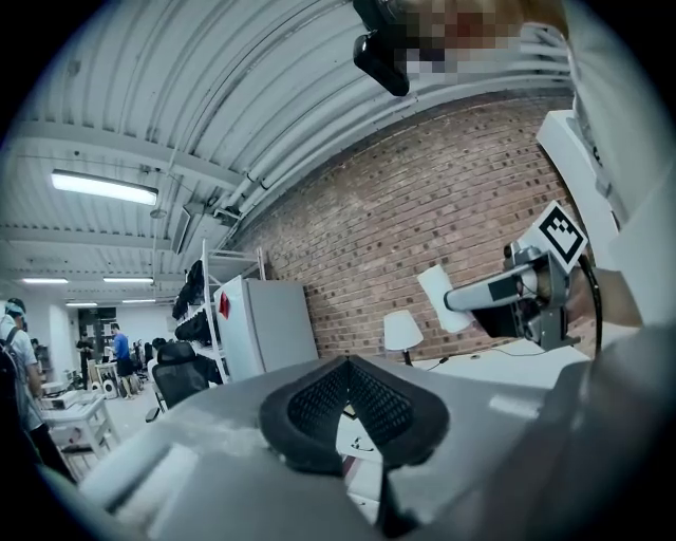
Prompt: the surface at x=300, y=176 vs the surface at x=436, y=287, which is further away
Response: the surface at x=300, y=176

Prompt: Who is nearer to the camera, the surface at x=391, y=129 or the surface at x=194, y=301?
Response: the surface at x=391, y=129

Prompt: What's the straight distance from the surface at x=247, y=226 over to the surface at x=391, y=129?
Response: ~2.00 m

Prompt: How far does the camera sit from the surface at x=315, y=247?
Response: ~1.33 m

Prompt: For this image, determine the depth of the surface at x=199, y=254.
Response: ~2.26 m

Prompt: Depth to the surface at x=247, y=226, please.
Response: ~1.94 m

